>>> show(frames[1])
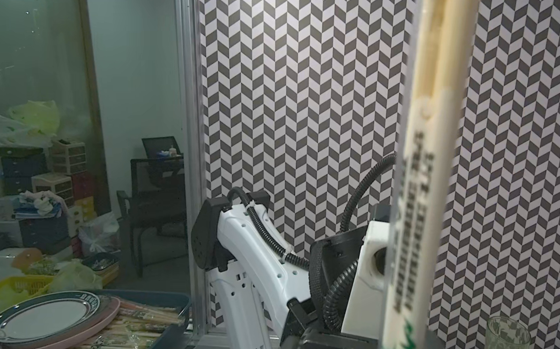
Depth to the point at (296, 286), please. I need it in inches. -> 12.9 inches.
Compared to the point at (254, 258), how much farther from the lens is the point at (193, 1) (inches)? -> 10.9 inches.
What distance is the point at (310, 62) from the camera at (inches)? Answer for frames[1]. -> 24.7 inches.
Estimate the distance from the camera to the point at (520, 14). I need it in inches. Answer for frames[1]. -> 20.1 inches.
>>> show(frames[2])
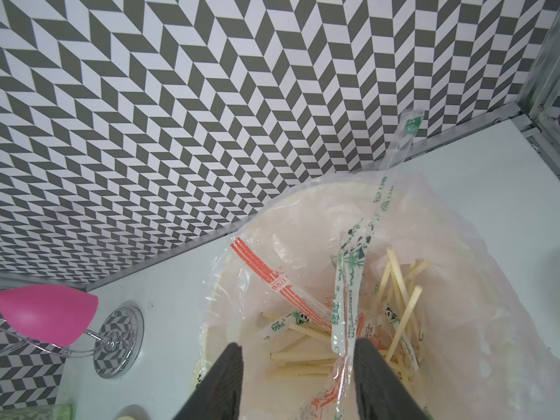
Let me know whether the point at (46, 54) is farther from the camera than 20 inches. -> No.
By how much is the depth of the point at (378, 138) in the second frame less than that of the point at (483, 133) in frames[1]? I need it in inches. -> 6.6 inches.
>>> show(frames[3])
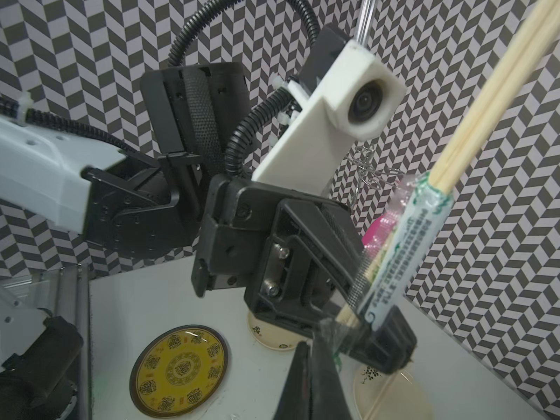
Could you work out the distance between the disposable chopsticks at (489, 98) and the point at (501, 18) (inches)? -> 23.8 inches.
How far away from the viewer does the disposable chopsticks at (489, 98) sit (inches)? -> 2.7 inches.
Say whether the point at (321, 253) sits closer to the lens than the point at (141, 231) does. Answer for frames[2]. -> Yes.
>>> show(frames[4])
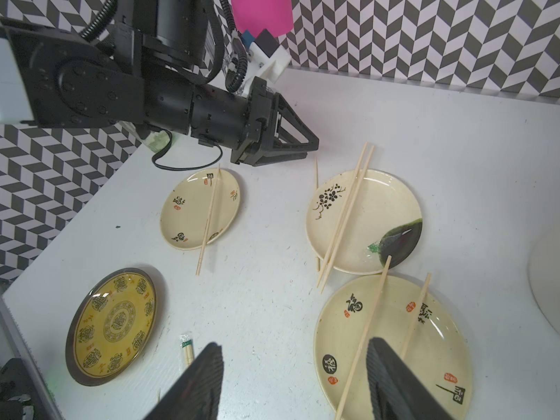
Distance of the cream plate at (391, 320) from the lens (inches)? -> 10.5 inches.
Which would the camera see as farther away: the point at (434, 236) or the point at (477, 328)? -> The point at (434, 236).
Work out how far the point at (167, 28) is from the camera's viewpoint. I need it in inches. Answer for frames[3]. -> 19.4 inches.
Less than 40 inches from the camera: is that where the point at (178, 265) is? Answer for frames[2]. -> Yes.
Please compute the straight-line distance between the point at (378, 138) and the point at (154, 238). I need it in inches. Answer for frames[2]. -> 20.7 inches.
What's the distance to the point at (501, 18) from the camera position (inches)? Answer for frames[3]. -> 17.2 inches.
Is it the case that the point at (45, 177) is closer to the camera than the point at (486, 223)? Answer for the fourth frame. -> No.
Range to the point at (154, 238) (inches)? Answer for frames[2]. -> 22.1 inches.
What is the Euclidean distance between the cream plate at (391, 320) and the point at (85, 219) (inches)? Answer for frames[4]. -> 23.4 inches.
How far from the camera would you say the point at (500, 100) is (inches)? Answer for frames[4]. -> 15.6 inches.
